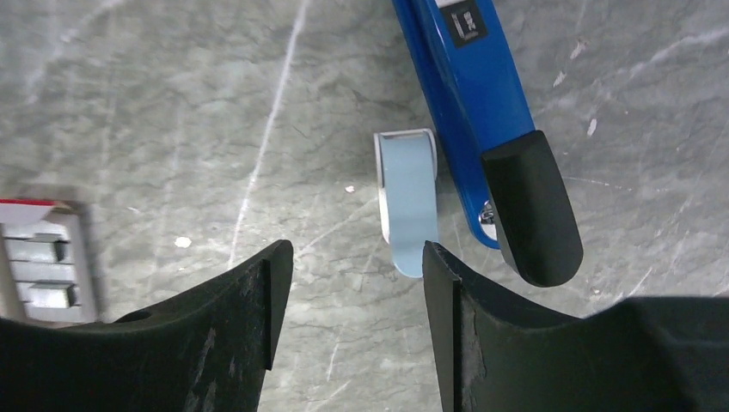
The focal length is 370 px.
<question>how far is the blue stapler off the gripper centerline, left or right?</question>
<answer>The sideways correction needed to align the end effector with the blue stapler is 5.8cm right.</answer>
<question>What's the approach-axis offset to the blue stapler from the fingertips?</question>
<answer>Ignoring sideways offset, the blue stapler is ahead of the fingertips along the gripper's axis by 1.7cm.</answer>
